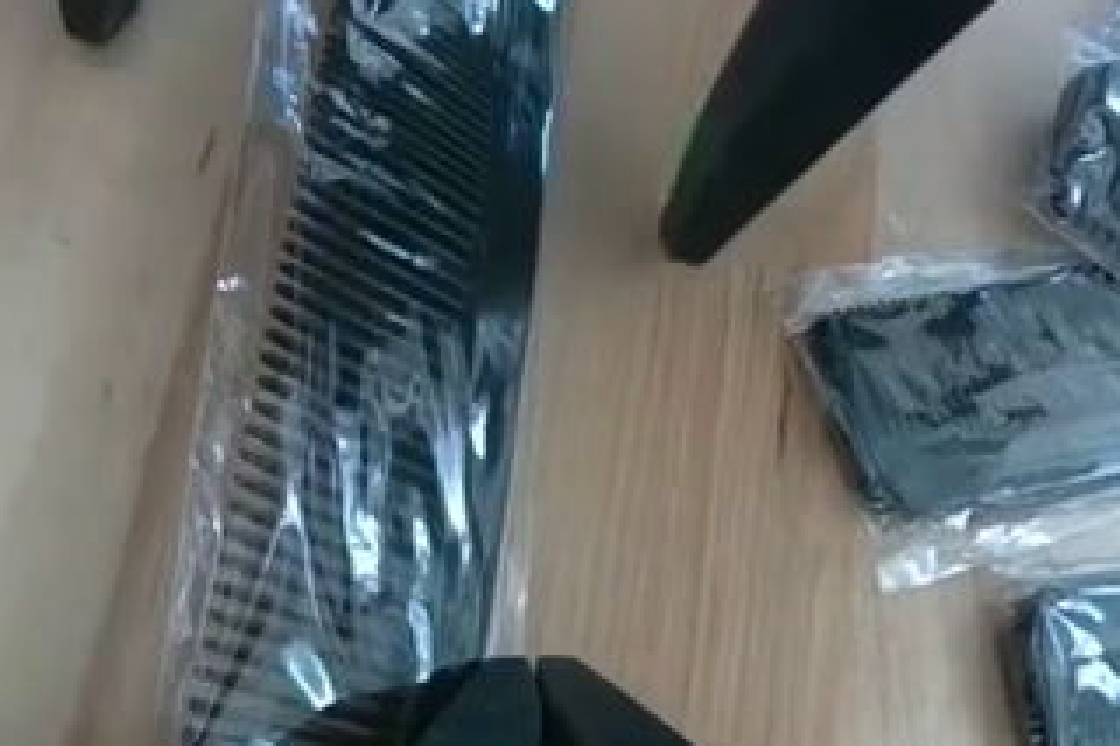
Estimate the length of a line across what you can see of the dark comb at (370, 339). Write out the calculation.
Physical span: about 2.6 cm
Edge pixels: (246, 324), (524, 359)
Span in the image = sqrt((524 - 246)^2 + (359 - 324)^2) = 280 px
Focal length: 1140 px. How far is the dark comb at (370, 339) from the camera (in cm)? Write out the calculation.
Distance from the camera = focal length * physical span / span in the image = 1140 * 2.6 / 280 = 10.6 cm
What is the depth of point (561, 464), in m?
0.116
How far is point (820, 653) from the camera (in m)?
0.118
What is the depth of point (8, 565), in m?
0.104
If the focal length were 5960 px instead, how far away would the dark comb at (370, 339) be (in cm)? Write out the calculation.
Distance from the camera = focal length * physical span / span in the image = 5960 * 2.6 / 280 = 55.3 cm
